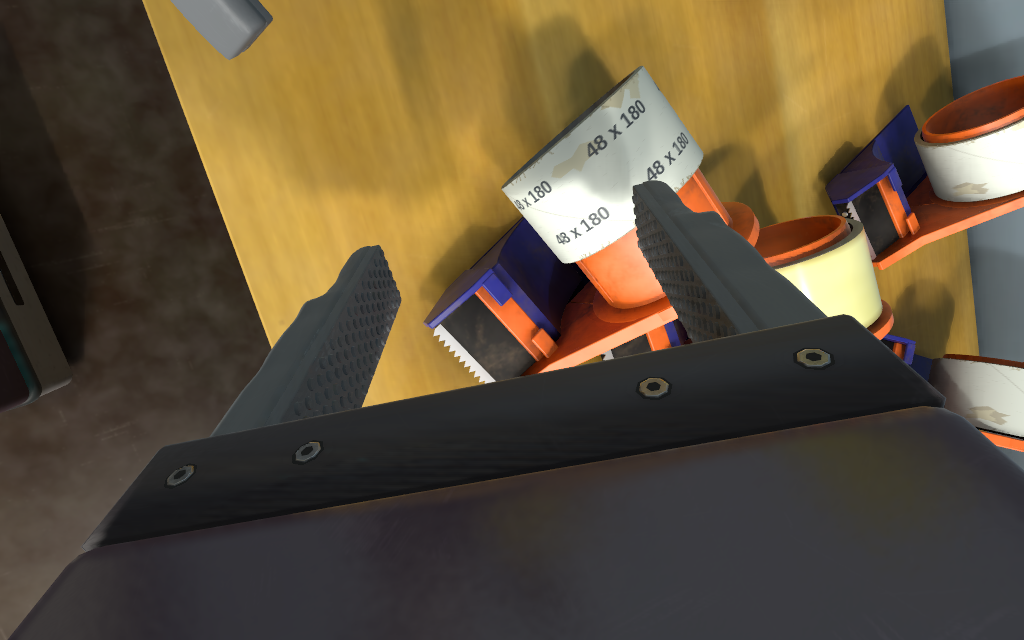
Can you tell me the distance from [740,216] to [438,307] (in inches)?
6.15

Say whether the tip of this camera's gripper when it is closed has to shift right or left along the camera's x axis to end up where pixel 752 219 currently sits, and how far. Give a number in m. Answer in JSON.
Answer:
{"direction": "right", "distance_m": 0.112}

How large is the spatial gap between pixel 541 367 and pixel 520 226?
0.086m

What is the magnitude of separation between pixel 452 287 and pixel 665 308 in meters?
0.115

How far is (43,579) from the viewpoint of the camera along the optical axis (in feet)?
2.666

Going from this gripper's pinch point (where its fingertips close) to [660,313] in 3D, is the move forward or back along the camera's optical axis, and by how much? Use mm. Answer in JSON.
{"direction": "forward", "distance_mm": 45}

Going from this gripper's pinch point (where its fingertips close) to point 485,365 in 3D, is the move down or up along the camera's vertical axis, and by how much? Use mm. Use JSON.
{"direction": "down", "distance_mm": 51}

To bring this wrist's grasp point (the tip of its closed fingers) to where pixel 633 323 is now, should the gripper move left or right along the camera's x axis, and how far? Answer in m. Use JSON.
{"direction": "right", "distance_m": 0.057}

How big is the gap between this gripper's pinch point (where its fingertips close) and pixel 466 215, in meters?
0.117

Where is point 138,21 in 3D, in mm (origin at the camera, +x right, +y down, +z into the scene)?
(-595, -475, 807)

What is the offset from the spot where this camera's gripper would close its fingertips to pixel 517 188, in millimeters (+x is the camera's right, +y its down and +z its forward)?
(3, -32, 43)

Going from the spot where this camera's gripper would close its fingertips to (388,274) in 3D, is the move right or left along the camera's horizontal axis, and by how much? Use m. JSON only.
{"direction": "left", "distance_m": 0.044}

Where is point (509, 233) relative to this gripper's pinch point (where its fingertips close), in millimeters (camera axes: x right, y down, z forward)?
(-1, -24, 112)

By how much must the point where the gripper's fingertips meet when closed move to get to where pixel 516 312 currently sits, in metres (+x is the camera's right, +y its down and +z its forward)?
(0.003, 0.023, 0.083)

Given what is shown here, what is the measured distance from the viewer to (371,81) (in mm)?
268

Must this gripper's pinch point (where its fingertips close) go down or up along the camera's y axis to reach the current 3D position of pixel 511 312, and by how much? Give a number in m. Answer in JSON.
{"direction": "down", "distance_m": 0.023}

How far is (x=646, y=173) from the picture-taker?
208 mm

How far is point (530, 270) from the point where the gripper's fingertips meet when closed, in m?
0.109

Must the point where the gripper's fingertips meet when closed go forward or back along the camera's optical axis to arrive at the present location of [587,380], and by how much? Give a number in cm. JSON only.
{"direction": "back", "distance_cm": 11.1}

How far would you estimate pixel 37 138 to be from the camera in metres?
0.771
